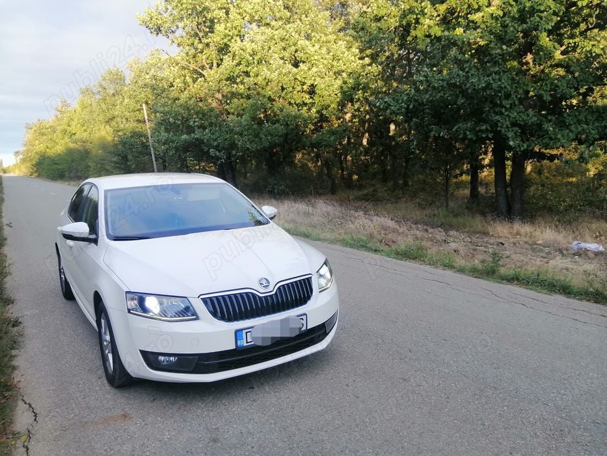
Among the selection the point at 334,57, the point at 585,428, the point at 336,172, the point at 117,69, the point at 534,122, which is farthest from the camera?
the point at 117,69

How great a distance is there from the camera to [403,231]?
1121 centimetres

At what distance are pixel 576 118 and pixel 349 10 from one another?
17.6m

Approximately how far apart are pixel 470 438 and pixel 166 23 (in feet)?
84.0

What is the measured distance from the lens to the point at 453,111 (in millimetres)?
13758

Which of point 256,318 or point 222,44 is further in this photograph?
point 222,44

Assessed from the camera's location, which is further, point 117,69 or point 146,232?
point 117,69

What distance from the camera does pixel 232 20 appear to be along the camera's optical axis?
22.0 m

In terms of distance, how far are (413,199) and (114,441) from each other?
2123 cm

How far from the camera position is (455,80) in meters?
12.1

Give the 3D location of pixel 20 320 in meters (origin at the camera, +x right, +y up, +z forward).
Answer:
(-3.53, -1.15, 5.27)

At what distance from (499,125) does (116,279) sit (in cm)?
1163

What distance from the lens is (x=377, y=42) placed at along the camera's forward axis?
1602 cm

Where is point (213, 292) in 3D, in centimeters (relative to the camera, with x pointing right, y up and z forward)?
(-68, -48, 316)

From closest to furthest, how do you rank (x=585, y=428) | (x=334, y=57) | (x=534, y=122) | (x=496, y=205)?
1. (x=585, y=428)
2. (x=534, y=122)
3. (x=496, y=205)
4. (x=334, y=57)

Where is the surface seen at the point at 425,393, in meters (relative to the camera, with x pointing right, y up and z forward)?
(0.97, -1.31, 3.36)

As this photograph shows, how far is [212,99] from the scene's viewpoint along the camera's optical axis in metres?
23.0

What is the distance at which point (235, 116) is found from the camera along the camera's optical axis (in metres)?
21.2

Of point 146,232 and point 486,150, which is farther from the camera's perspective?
point 486,150

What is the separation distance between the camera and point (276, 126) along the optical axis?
67.1 feet

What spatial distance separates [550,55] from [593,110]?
2.14m

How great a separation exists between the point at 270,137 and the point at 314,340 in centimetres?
1799

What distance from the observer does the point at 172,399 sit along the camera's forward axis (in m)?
3.33
